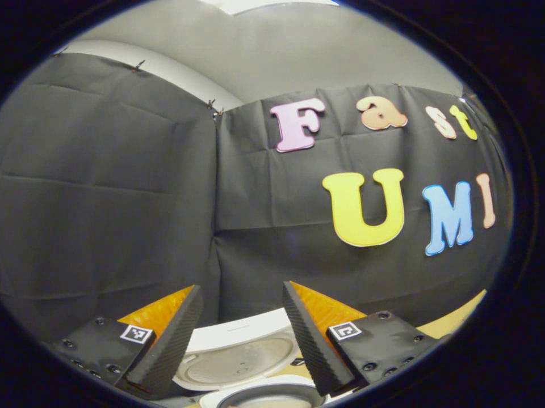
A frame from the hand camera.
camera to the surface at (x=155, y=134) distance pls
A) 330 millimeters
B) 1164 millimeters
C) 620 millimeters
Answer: C
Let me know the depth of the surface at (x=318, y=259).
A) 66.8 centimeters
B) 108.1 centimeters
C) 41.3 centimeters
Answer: A
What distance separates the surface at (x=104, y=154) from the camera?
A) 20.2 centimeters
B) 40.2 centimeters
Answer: B
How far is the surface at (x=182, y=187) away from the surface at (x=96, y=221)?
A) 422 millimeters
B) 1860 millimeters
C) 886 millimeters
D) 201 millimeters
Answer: A
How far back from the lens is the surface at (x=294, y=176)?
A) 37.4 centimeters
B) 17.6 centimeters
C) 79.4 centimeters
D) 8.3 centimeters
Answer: C
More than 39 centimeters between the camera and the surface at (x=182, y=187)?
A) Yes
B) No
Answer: A
